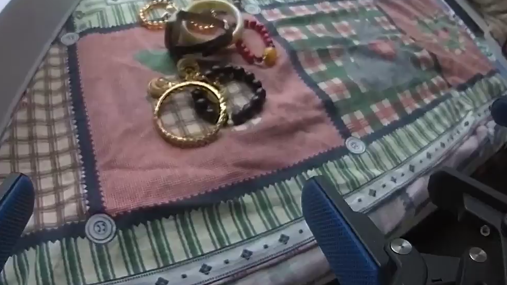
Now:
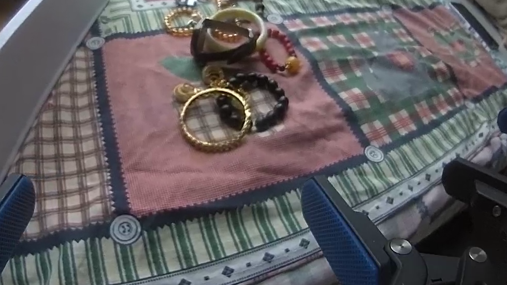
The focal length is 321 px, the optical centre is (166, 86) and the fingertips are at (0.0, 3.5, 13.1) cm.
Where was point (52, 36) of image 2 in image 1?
[26, 33]
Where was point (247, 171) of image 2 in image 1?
[223, 166]
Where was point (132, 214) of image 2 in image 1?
[107, 213]
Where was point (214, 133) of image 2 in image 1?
[189, 127]
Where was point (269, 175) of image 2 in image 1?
[246, 170]
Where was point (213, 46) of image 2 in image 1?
[189, 39]
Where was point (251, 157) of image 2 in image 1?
[227, 151]
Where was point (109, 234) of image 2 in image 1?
[84, 233]
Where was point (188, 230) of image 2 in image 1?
[164, 228]
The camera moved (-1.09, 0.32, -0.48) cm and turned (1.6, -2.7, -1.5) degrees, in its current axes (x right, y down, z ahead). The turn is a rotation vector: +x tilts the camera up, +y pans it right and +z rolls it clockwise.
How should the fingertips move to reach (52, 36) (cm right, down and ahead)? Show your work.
Match in image 1: (26, 33)
Lens distortion: too large to triangulate
Depth by eye ≈ 31.4 cm
Right of the camera ≈ -11.7 cm
Down from the camera ≈ -5.2 cm
Offset = (right, down, depth) − fingertips = (-11.7, -5.2, 31.4) − (0.0, 3.5, 13.1) = (-11.7, -8.7, 18.3) cm
Would the fingertips close on that exact spot? no
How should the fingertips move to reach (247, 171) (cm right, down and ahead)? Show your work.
Match in image 1: (223, 166)
Lens distortion: too large to triangulate
Depth by eye ≈ 25.7 cm
Right of the camera ≈ 6.8 cm
Down from the camera ≈ 7.2 cm
Offset = (right, down, depth) − fingertips = (6.8, 7.2, 25.7) − (0.0, 3.5, 13.1) = (6.8, 3.7, 12.6) cm
Would the fingertips close on that exact spot? no
